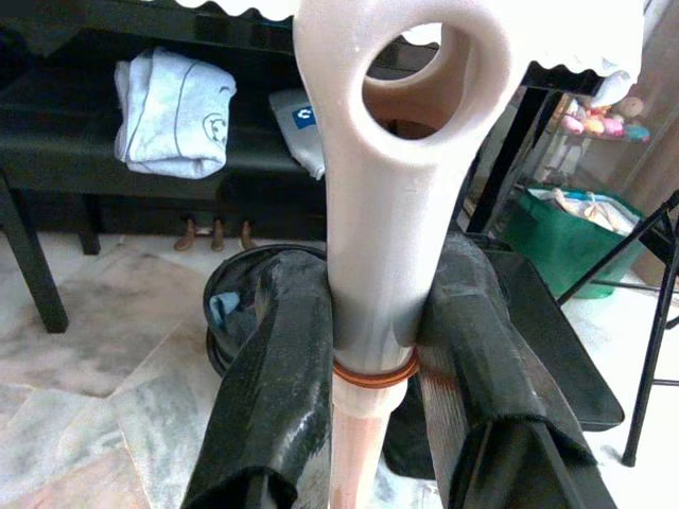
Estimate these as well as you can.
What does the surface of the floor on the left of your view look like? It has a mottled, marble-like look with patches of grey, white and pinkish tan.
Compute the norm of the vector from the surface at <534, 305> to the spot near <387, 213>. (Unit: centimetres) ~88.4 cm.
Depth reading at the surface at <534, 305>? (Unit: centimetres) ~85.6 cm.
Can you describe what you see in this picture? Your dark gripper fingers are around a pale handle with a hole in its end, above a stone-like floor, with a folded light cloth on a black surface behind it and a green container off to the right.
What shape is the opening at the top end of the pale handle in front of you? The opening is a rounded, oval hole.
distance from camera to the surface at <396, 335>? (Unit: centimetres) ~8.6 cm.
does the surface at <122, 464> sit closer to the lens than the spot near <387, 213> does No.
